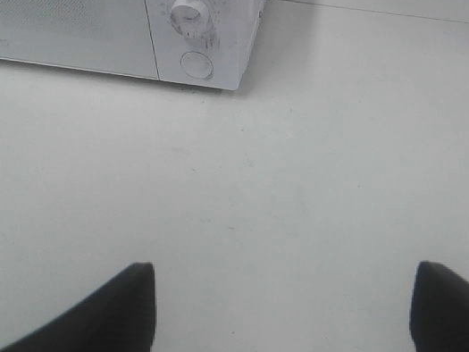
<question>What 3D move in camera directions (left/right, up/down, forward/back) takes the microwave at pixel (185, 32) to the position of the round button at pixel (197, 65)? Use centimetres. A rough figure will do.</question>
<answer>right 0 centimeters / down 2 centimeters / forward 5 centimeters</answer>
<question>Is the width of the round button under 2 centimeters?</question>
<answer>no</answer>
